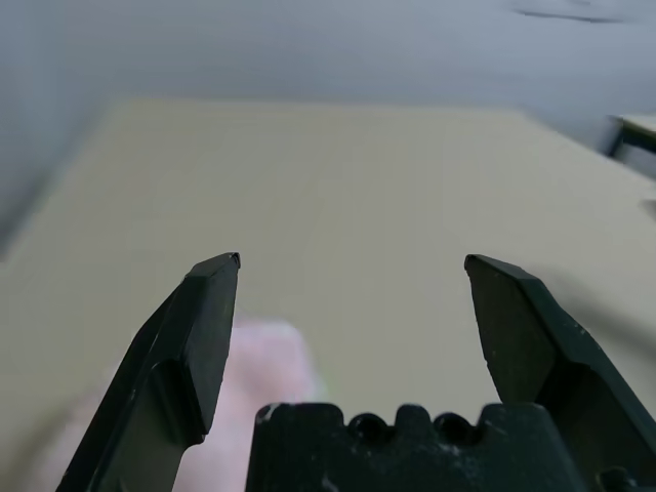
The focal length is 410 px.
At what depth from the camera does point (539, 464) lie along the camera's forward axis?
2.17 inches

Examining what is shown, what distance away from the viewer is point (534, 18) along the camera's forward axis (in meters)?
1.20

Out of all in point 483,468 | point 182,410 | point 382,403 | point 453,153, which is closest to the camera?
point 483,468

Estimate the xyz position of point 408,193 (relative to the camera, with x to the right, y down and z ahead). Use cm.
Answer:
(13.9, -9.5, 70.3)

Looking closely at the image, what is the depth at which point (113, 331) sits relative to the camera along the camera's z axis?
39.8cm

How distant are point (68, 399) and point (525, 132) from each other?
1102 mm

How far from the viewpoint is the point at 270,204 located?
633 mm

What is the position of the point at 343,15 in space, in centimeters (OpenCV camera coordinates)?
(4.3, -63.1, 109.5)

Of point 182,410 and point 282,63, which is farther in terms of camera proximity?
point 282,63

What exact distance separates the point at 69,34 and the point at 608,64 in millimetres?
1656

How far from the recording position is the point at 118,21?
41.78 inches

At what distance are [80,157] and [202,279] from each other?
77.4 cm

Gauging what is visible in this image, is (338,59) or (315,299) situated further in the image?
(338,59)

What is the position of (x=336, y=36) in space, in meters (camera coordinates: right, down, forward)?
(0.024, -0.591, 1.127)

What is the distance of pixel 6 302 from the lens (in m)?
0.42

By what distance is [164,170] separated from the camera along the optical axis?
70.6 cm

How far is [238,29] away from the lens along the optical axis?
109.3 centimetres

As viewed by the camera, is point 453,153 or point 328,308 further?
point 453,153

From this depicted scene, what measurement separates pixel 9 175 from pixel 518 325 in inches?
56.04

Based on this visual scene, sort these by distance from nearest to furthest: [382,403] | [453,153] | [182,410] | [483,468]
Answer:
[483,468]
[182,410]
[382,403]
[453,153]

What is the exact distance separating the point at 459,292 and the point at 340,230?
189 millimetres

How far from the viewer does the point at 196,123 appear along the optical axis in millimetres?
917

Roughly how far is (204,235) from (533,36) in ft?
4.01
